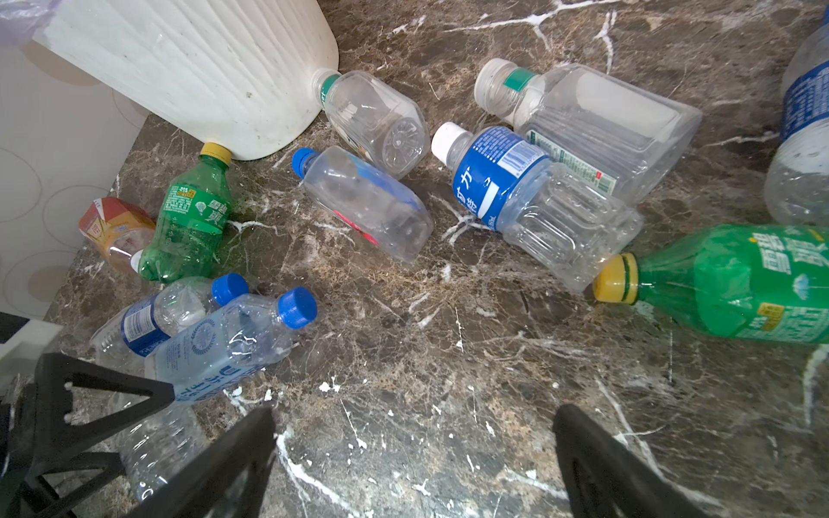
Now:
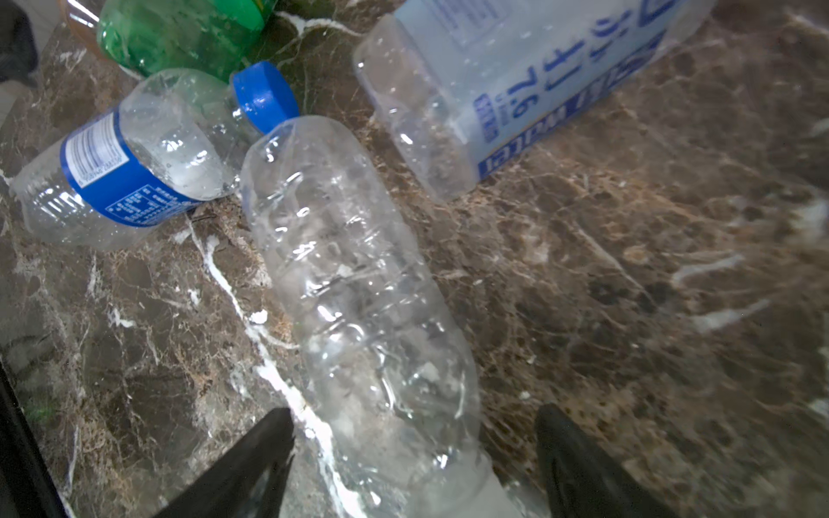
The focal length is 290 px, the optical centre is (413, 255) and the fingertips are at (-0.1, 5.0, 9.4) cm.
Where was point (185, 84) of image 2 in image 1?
[190, 286]
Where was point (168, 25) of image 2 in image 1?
[176, 255]
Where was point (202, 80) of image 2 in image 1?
[196, 278]
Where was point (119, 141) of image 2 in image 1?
[152, 320]
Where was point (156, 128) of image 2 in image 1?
[173, 309]
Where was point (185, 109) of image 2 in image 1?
[189, 296]
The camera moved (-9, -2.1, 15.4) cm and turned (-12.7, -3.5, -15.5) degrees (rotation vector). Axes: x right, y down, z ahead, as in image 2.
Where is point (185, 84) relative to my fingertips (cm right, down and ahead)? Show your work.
In image 1: (190, 286)
Lens distortion: small, but non-square pixels can throw off triangulation
Depth by eye ≈ 14.4 cm
Right of the camera ≈ -11.4 cm
Down from the camera ≈ -8.0 cm
From the fingertips = (right, down, depth) - fingertips = (-11.4, -8.0, 14.4) - (-0.1, 5.0, 9.4) = (-11.3, -13.0, 5.0) cm
Would closing now pinch that exact spot? no
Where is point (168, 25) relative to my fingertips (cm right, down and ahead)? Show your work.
In image 1: (176, 255)
Lens distortion: small, but non-square pixels can throw off triangulation
Depth by eye ≈ 15.1 cm
Right of the camera ≈ -12.8 cm
Down from the camera ≈ -11.2 cm
From the fingertips = (right, down, depth) - fingertips = (-12.8, -11.2, 15.1) - (-0.1, 5.0, 9.4) = (-12.7, -16.2, 5.7) cm
Would closing now pinch that exact spot? no
